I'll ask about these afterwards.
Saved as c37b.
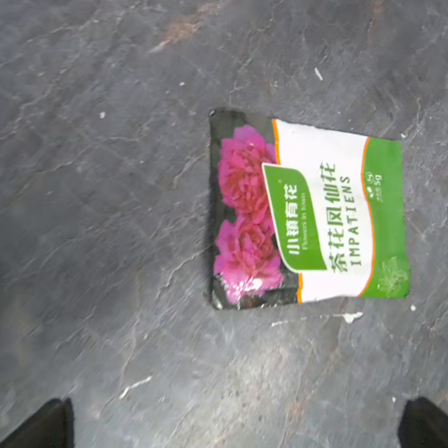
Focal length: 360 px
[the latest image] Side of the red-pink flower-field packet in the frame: right.
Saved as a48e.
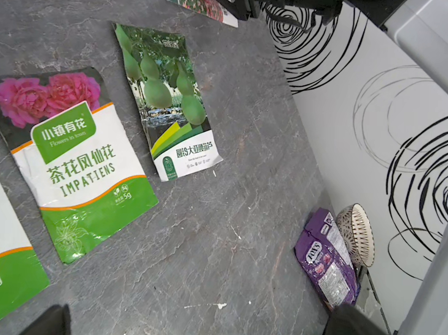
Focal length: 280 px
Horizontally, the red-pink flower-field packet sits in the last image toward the left.
